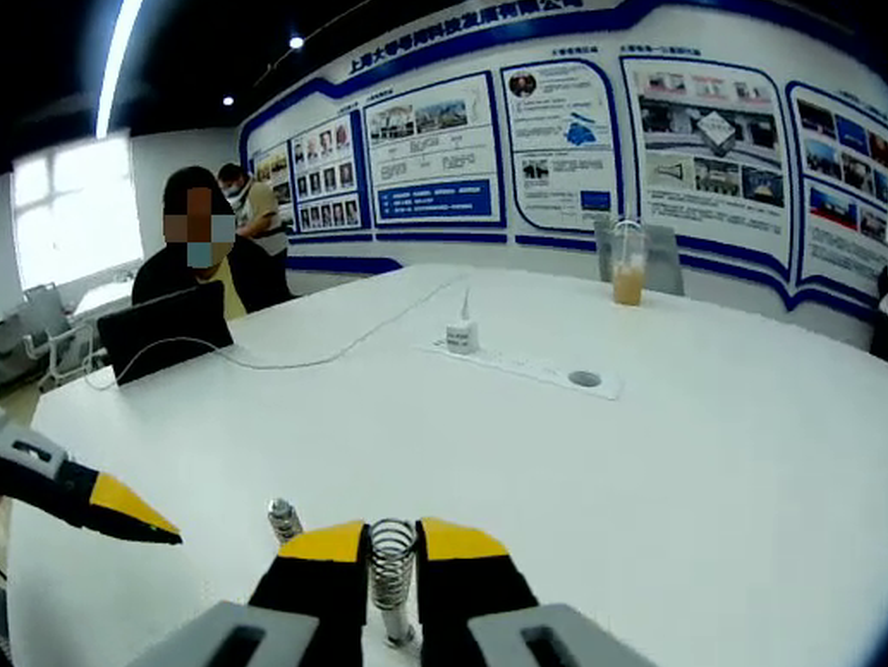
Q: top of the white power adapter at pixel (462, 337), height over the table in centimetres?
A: Around 4.1 centimeters.
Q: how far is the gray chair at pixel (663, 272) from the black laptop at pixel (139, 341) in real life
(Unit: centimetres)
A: Around 178.7 centimeters.
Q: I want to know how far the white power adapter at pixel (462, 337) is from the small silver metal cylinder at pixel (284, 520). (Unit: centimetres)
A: Around 34.4 centimeters.
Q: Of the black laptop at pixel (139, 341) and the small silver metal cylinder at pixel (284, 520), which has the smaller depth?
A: The small silver metal cylinder.
